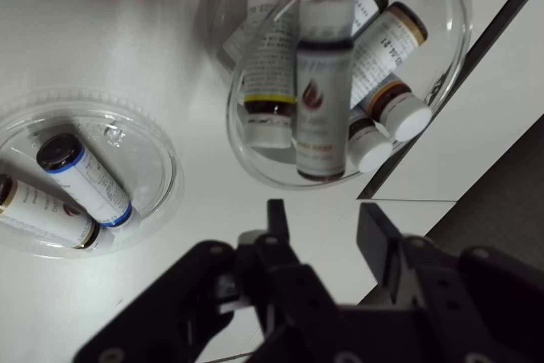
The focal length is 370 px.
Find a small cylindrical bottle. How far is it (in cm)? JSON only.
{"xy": [66, 159], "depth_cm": 18.9}
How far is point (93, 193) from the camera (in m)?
0.208
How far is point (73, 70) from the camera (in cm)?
18.6
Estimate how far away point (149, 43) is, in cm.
19.0
